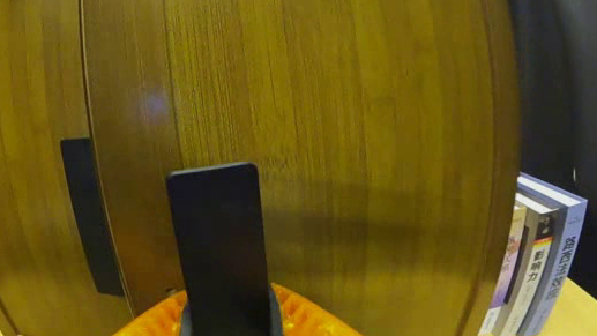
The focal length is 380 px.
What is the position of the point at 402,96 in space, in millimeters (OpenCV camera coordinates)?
(54, -39, 180)

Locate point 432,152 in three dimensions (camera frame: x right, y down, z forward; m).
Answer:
(0.073, -0.007, 0.192)

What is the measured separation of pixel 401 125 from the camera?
0.183m

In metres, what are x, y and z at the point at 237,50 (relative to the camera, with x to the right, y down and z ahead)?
(-0.025, -0.056, 0.145)

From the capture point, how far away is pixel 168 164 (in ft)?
0.441

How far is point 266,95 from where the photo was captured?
0.152m

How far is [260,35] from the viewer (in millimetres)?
145

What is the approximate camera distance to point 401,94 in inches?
7.05

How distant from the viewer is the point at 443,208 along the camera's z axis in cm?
20.2

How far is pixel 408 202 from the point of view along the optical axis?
19.3cm

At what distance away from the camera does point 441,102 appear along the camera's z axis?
0.186 m

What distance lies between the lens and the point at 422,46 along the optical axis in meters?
0.177
